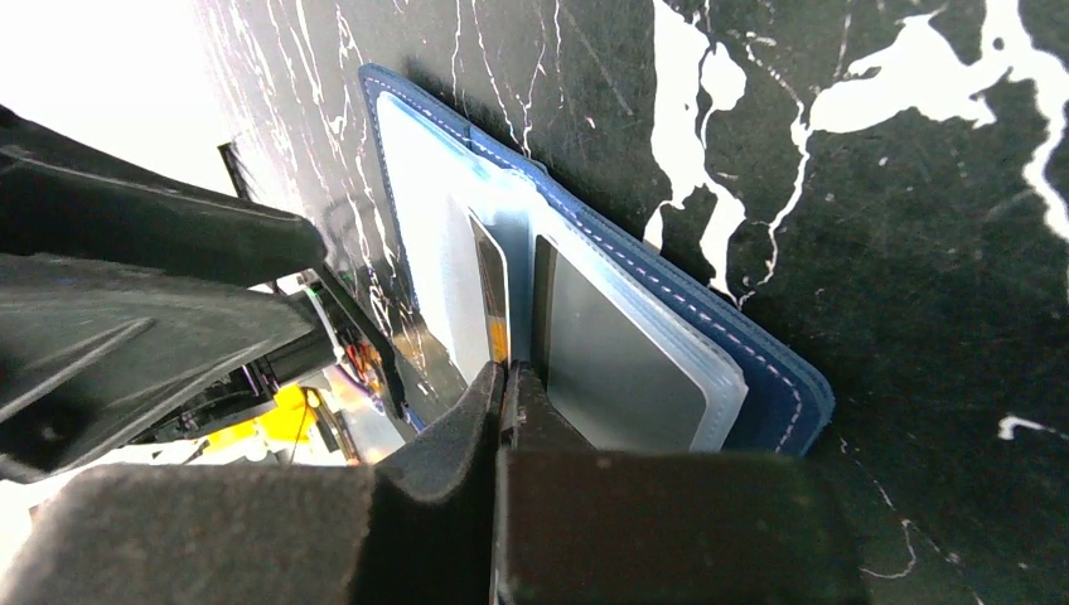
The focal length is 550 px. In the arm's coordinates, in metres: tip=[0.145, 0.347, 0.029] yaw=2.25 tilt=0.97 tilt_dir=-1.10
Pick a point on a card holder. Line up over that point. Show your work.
Card holder: pixel (670, 377)
Going straight down, the gripper lands at: (552, 349)
Gap right in the image ~ 0.047 m
Gap up in the image ~ 0.036 m (measured in the arm's xy plane; from this camera angle, the point appears below the landing spot)
Image right, in the arm's axes = (cos(yaw), sin(yaw)) = (cos(2.25), sin(2.25)) = (-0.628, 0.778)
Image up, in the arm's axes = (-sin(yaw), cos(yaw)) = (-0.778, -0.628)
Move = gap right * image right + gap up * image up = 0.047 * (-0.628, 0.778) + 0.036 * (-0.778, -0.628) = (-0.058, 0.014) m
Target = tip + move = (0.145, 0.347) + (-0.058, 0.014) = (0.087, 0.361) m
Length of the move = sqrt((-0.058)**2 + 0.014**2) = 0.060 m
Lined up before moving (within 0.02 m)? 0.060 >= 0.02, so no
